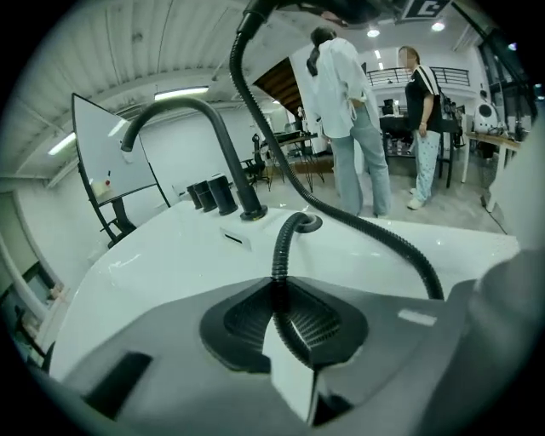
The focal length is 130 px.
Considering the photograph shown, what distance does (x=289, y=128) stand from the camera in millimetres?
3390

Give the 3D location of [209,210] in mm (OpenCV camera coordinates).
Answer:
(-190, -14, 344)

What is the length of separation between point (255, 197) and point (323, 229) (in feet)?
0.424

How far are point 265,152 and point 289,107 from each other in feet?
10.215

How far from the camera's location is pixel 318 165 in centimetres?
248.6

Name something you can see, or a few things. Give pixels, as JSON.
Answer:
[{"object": "hose", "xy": [281, 255]}]

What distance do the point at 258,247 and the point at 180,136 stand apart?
414.2 cm

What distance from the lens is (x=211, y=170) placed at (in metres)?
3.470

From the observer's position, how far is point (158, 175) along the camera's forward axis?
253.4 centimetres

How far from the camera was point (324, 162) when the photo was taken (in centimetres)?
237.8

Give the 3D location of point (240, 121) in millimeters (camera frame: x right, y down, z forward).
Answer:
(-1188, -3198, 3704)

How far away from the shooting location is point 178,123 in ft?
8.288

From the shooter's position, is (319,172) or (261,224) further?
(319,172)

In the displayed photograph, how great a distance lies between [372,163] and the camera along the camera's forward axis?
2.598 ft

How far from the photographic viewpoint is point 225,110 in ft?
10.729

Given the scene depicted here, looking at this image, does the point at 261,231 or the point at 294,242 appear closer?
the point at 294,242

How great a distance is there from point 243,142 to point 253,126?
0.805 m

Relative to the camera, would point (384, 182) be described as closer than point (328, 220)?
No
